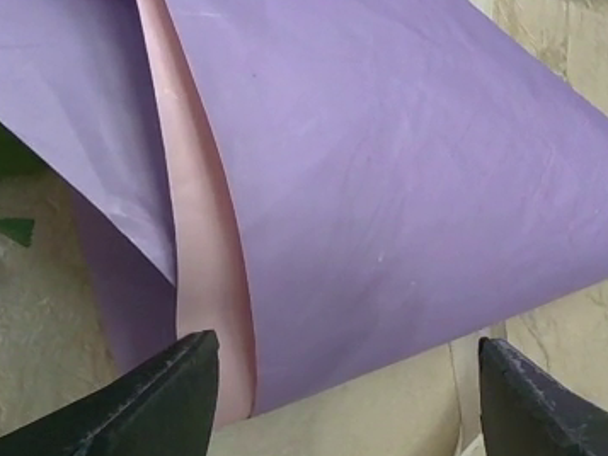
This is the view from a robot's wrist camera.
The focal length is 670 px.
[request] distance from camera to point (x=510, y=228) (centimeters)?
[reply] 20.0
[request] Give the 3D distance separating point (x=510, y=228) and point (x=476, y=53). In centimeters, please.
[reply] 5.5
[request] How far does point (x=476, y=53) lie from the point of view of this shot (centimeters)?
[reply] 20.0
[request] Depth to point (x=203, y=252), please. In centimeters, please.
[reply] 14.8
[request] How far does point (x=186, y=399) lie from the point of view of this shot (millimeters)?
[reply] 126
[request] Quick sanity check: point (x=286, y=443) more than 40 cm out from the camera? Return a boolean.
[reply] False
